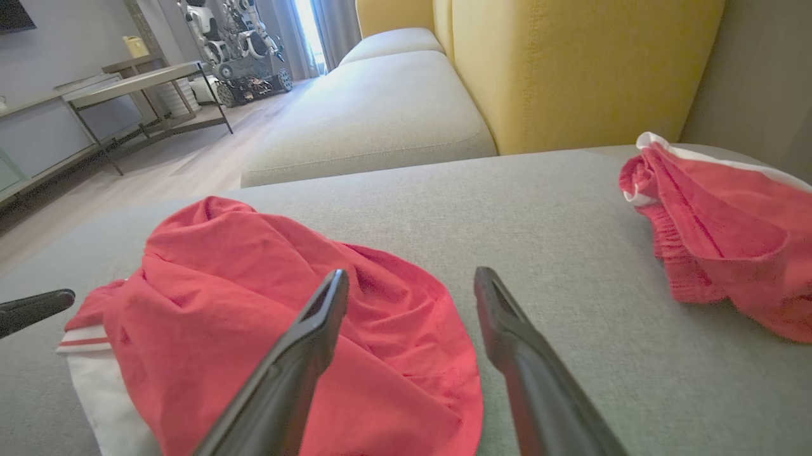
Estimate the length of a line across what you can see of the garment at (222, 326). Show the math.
Actual size: about 26.7 cm
Edges: (66, 326), (463, 326)
Size in the image = 463 - 66 = 397 px
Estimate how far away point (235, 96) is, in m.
2.91
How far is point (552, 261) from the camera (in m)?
0.26
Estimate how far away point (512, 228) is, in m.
0.30
